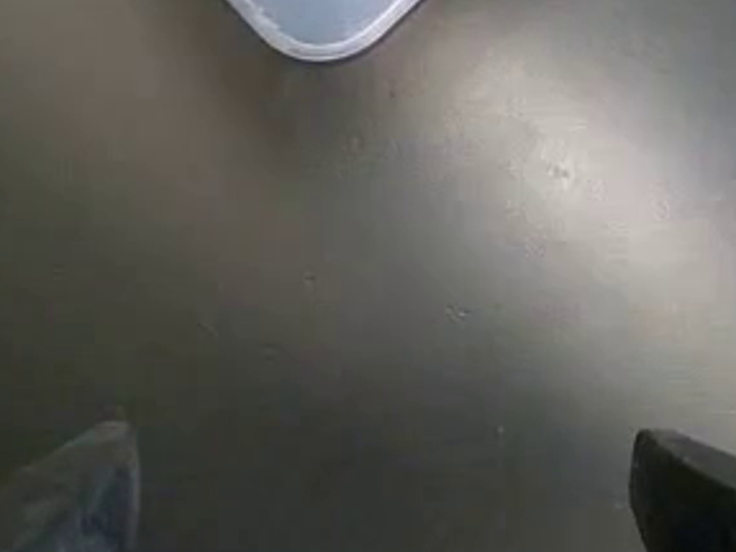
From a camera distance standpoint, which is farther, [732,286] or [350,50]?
[350,50]

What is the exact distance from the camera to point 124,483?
0.326ft

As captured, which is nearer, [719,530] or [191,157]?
[719,530]

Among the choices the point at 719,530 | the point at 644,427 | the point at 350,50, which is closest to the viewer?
the point at 719,530

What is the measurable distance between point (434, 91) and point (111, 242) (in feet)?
0.34

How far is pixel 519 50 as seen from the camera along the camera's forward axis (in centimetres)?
23.2

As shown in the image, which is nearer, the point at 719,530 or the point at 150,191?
the point at 719,530

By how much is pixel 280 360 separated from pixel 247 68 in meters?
0.09

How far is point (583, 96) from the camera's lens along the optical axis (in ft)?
0.75

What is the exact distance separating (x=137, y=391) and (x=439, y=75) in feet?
0.41

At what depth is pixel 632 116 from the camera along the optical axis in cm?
22.5

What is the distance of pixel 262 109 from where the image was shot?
9.55 inches

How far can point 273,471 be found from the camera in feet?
0.75

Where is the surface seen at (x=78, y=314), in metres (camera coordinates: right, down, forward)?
(-0.088, 0.012, 0.245)

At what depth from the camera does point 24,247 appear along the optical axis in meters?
0.25

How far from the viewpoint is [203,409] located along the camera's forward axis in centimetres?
23.5

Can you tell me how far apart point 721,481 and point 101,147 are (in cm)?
20.9

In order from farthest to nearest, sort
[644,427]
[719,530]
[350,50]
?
1. [350,50]
2. [644,427]
3. [719,530]

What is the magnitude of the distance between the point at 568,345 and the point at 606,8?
9.0 cm

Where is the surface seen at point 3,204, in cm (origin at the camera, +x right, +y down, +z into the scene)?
(-11.4, -2.2, 25.3)

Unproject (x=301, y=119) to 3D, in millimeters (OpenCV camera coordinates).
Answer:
(-20, -45, 240)

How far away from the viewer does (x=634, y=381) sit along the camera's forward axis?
0.22 m

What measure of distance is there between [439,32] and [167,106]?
82mm
